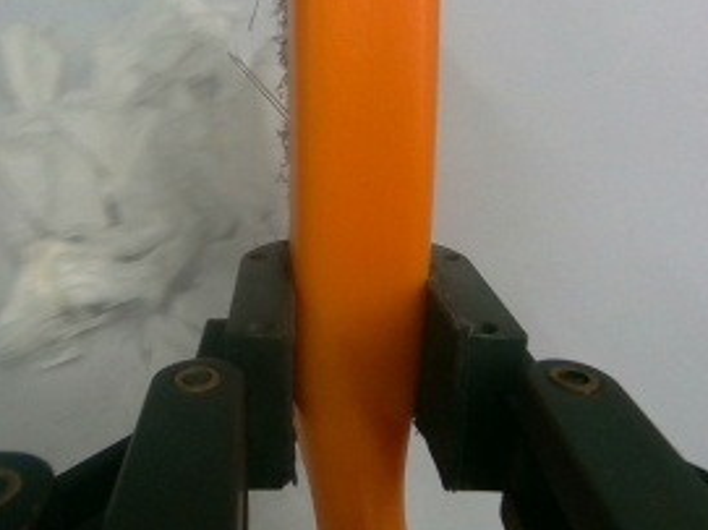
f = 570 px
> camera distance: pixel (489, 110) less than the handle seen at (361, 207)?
no
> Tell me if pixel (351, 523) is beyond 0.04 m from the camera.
yes
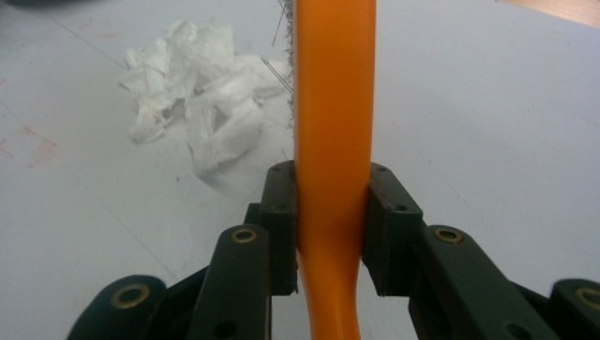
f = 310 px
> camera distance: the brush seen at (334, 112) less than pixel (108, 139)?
yes
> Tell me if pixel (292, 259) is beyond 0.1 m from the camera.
no
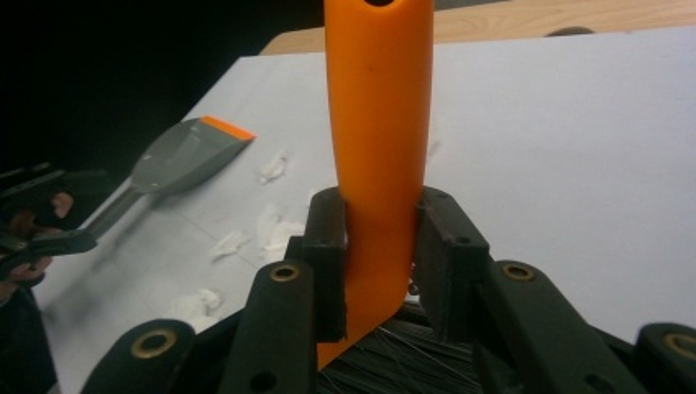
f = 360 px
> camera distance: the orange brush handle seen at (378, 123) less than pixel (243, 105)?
yes
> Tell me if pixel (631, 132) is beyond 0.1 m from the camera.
yes
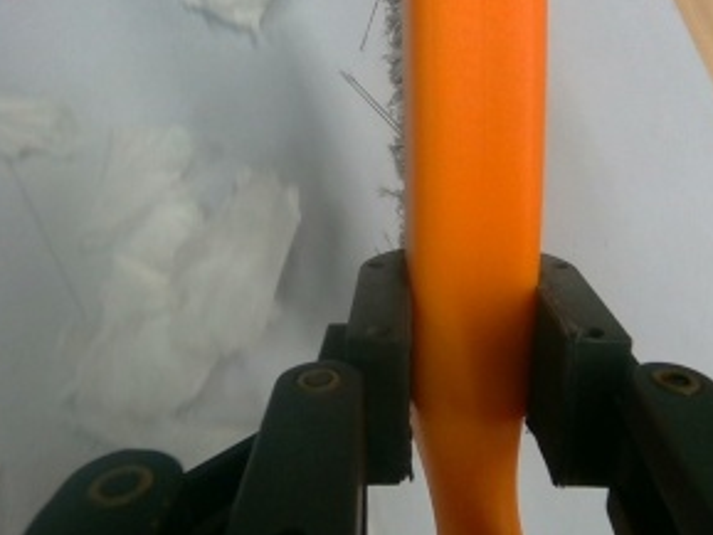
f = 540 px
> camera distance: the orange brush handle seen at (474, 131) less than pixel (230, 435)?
yes
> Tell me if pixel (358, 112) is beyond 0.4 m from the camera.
no
